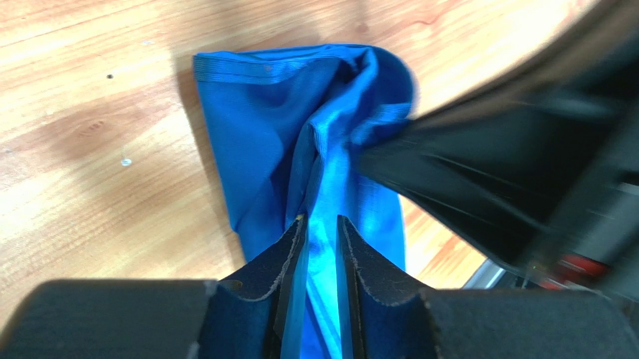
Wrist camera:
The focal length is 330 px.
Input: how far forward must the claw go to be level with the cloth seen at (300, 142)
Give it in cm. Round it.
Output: 2 cm
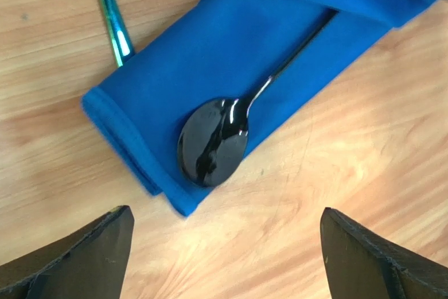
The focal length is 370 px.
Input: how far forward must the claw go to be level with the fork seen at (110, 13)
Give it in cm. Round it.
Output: 9 cm
